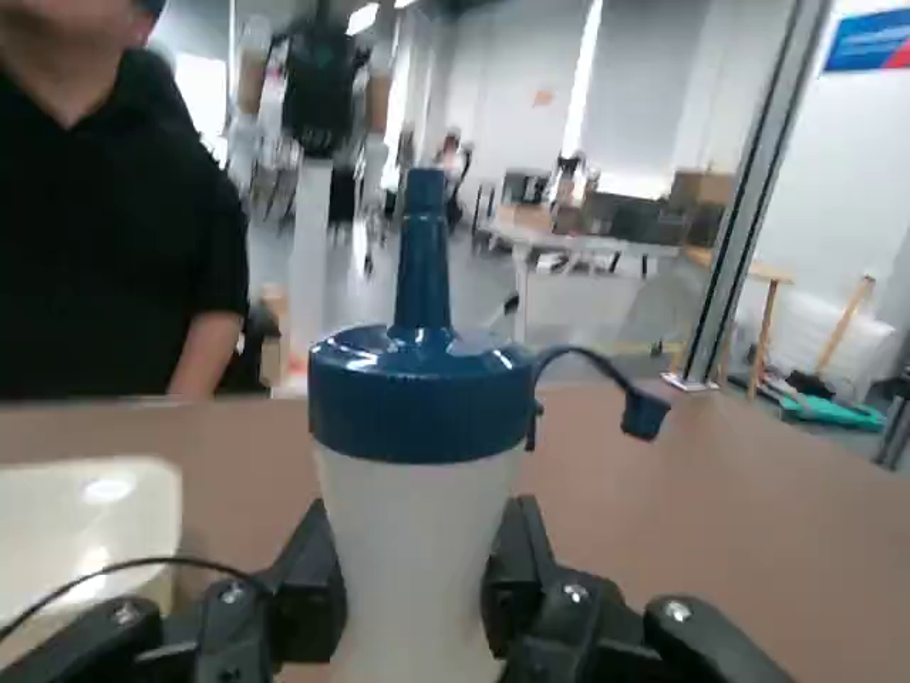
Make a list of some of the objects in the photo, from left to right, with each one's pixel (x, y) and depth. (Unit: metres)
- white plastic tray: [63, 522]; 0.285 m
- white table: [522, 239]; 2.360 m
- cardboard box: [690, 188]; 2.778 m
- wooden stool: [700, 256]; 2.597 m
- blue sign: [880, 40]; 2.872 m

